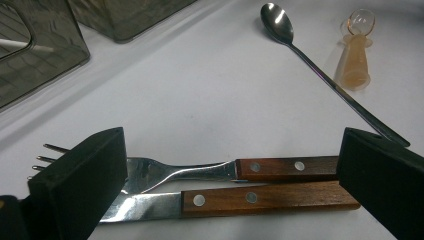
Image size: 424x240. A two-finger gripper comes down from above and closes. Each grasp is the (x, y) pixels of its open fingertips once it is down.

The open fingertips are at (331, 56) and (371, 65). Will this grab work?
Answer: Yes

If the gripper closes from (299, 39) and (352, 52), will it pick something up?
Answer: No

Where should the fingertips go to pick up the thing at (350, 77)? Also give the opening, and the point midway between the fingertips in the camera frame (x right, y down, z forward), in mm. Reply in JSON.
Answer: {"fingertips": [[332, 52], [371, 65]], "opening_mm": 36, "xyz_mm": [136, -60, 210]}

